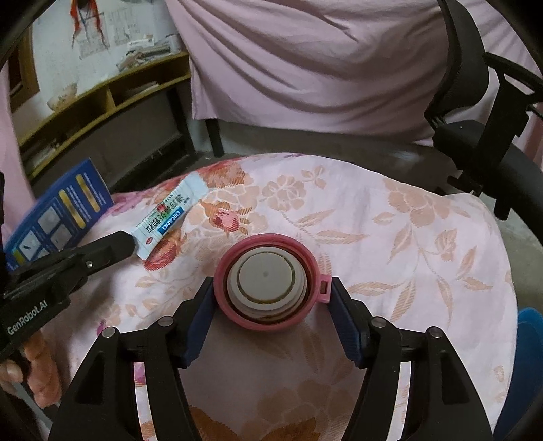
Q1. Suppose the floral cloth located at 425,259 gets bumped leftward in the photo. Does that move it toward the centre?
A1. yes

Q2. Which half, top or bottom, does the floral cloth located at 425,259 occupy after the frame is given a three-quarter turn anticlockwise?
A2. bottom

